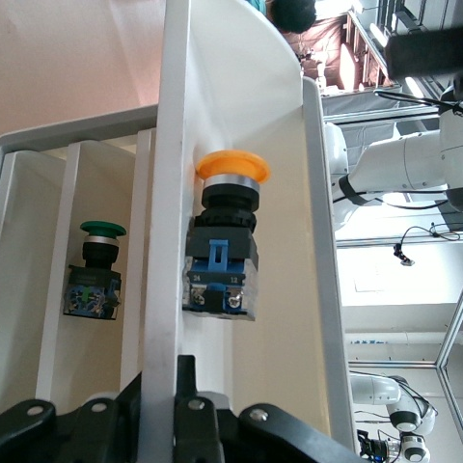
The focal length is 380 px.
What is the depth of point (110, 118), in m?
0.315
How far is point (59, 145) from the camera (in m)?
0.332
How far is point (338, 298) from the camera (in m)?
0.223
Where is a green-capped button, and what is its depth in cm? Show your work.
Position in the image: (98, 280)
Endpoints: (90, 317), (98, 221)
Size in the image = √((98 - 90)² + (317 - 221)²) = 96 px
Physical size ≈ 7.7 cm
Depth = focal length × physical size / size in the image = 380 × 7.7 / 96 = 30.5 cm
